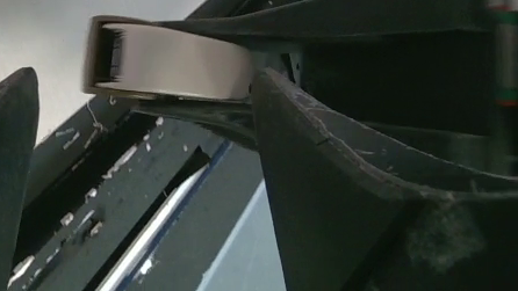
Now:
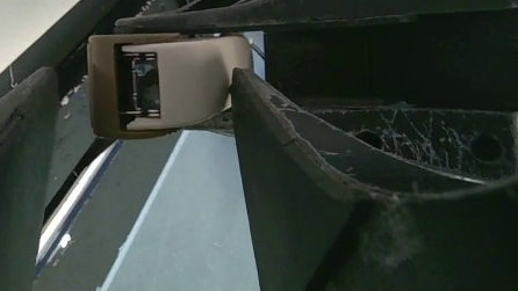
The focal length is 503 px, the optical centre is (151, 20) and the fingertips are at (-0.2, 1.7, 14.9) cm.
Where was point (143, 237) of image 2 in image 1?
[227, 265]
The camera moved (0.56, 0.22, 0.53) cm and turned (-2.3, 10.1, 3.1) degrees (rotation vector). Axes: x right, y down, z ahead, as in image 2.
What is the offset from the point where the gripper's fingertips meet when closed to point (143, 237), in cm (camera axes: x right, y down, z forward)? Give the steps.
Match in image 1: (227, 265)
Lens distortion: small
With the camera's turn undone = (227, 265) rotated by (2.3, -10.1, -3.1) degrees = (149, 236)
Disparity in x = 149 - 143 = 6 px, too small to triangulate
Depth ≈ 36.3 cm
Right of the camera = (x - centre x) · depth / focal length = (143 - 151) · 36.3 / 503 = -0.6 cm
Down from the camera = (y - centre y) · depth / focal length = (237 - 20) · 36.3 / 503 = 15.7 cm
From the fingertips = (right, down, depth) - fingertips = (-0.6, 15.7, 36.3) - (-0.2, 1.7, 14.9) = (-0.4, 14.0, 21.4) cm
If I closed now, would that point be between the fingertips? no
